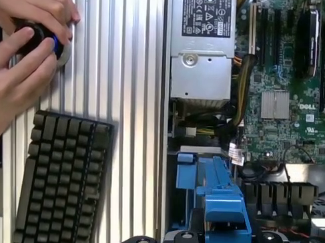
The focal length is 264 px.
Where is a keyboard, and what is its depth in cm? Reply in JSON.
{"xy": [55, 187], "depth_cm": 41.1}
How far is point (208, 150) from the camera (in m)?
0.29
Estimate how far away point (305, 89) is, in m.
0.42
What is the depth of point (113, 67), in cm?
44.2
